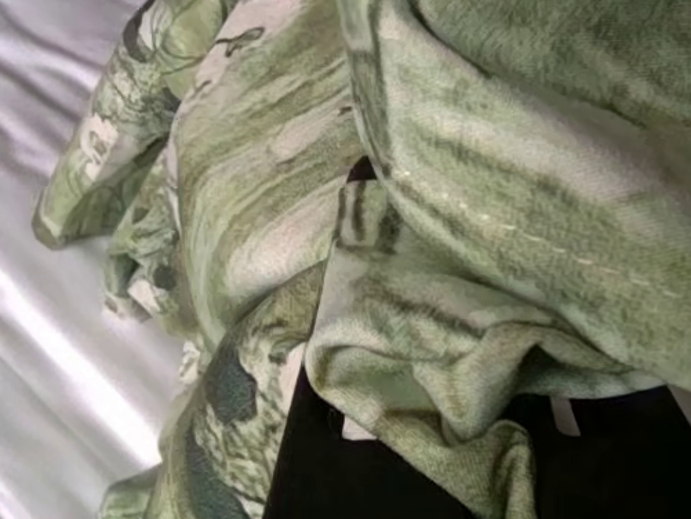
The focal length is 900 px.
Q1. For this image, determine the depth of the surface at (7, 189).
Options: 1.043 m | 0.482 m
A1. 0.482 m

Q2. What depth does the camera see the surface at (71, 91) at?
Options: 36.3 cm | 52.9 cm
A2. 52.9 cm

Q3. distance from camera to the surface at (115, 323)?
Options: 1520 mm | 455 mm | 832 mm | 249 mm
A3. 455 mm

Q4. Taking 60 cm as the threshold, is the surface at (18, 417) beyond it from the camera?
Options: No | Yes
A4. No

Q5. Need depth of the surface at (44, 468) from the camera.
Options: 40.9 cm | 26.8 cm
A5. 40.9 cm

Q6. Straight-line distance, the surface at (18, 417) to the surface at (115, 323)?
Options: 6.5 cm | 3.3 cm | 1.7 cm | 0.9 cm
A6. 6.5 cm

